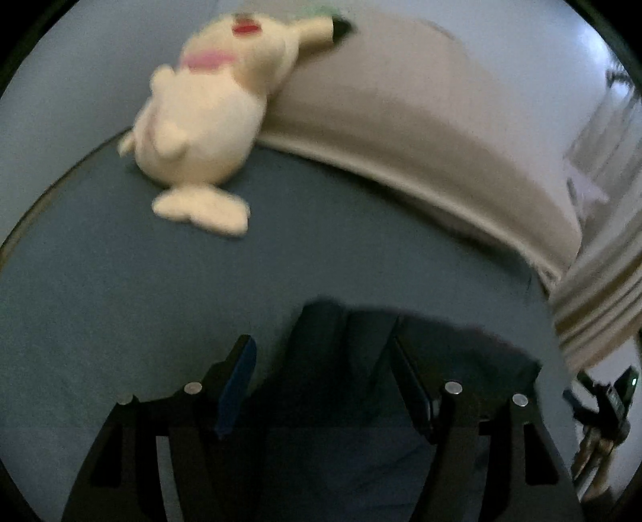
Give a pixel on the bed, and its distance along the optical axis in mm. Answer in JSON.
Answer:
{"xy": [120, 301], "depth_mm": 170}

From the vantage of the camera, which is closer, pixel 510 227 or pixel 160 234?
pixel 160 234

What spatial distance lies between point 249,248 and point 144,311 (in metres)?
0.133

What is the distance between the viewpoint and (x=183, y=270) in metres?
0.217

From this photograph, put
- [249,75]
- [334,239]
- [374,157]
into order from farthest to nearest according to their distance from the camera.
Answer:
1. [374,157]
2. [334,239]
3. [249,75]

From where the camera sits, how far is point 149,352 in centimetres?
16.2

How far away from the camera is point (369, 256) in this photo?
343 millimetres

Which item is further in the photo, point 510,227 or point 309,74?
point 510,227

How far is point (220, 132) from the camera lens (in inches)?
8.55

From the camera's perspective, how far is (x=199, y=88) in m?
0.184

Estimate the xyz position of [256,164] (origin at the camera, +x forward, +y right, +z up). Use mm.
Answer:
(366, -106, 184)

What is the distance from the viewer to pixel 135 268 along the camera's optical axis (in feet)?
0.633

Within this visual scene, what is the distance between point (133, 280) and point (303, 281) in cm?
18.1

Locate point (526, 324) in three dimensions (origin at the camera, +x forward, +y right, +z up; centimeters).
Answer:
(48.1, 54.6, -12.7)

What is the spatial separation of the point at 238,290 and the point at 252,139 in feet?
0.596

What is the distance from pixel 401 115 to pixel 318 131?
0.160 meters

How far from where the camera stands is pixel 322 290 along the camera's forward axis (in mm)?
275

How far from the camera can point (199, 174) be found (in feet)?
0.796
